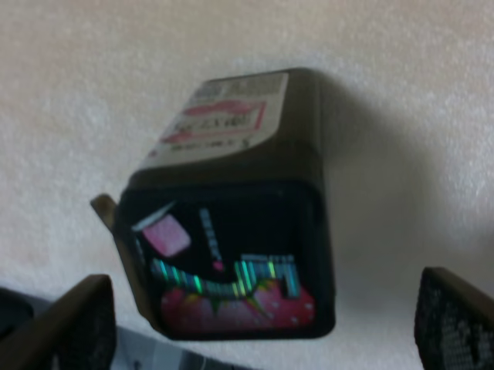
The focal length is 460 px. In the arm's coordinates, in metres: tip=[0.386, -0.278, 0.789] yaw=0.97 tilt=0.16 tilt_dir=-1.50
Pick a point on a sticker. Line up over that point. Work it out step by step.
Sticker: at (232, 115)
Going straight down, the gripper lands at: (277, 192)
Offset right in the picture ≈ -0.010 m
Offset up in the picture ≈ 0.044 m
Picture right, in the arm's axes = (cos(yaw), sin(yaw)) = (cos(0.97), sin(0.97)) = (0.565, 0.825)
Picture up, in the arm's axes = (-sin(yaw), cos(yaw)) = (-0.825, 0.565)
Move = offset right * picture right + offset up * picture up = -0.010 * (0.565, 0.825) + 0.044 * (-0.825, 0.565) = (-0.042, 0.017) m
Target = tip + move = (0.386, -0.278) + (-0.042, 0.017) = (0.344, -0.261) m
Length of the move = sqrt((-0.042)^2 + 0.017^2) = 0.045 m
Lined up before the move (within 0.02 m)? 0.045 >= 0.02, so no
